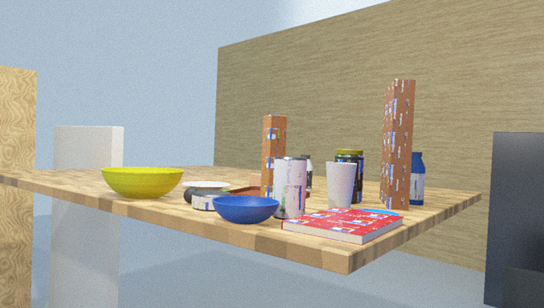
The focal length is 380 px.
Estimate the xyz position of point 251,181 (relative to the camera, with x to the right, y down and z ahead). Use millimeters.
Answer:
(-65, 90, 1221)

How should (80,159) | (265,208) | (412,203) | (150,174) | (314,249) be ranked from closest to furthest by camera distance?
1. (314,249)
2. (265,208)
3. (150,174)
4. (412,203)
5. (80,159)

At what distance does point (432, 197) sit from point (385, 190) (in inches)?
12.44

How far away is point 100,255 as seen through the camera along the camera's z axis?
1.656m

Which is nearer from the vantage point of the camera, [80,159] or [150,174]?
[150,174]

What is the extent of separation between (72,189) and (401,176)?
85.7cm

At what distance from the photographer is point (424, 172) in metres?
1.007

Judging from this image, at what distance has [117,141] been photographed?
5.323 feet

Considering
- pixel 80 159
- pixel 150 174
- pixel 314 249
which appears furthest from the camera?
pixel 80 159

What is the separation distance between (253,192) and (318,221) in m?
0.474

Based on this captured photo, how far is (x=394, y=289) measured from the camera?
8.815ft

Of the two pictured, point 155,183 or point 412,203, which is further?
point 412,203

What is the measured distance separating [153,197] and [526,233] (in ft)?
7.852

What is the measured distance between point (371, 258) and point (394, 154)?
1.290 feet

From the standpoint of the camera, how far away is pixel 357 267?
541 millimetres

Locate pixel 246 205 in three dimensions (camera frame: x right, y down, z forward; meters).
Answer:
(-0.051, 0.102, 0.754)

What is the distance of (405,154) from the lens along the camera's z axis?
908 millimetres

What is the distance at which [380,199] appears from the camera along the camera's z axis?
1082mm

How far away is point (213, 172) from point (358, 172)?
933 mm

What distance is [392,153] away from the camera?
0.912 m

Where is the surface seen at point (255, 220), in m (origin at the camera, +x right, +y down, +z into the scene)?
(-0.030, 0.116, 0.658)

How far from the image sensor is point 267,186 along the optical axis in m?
0.795
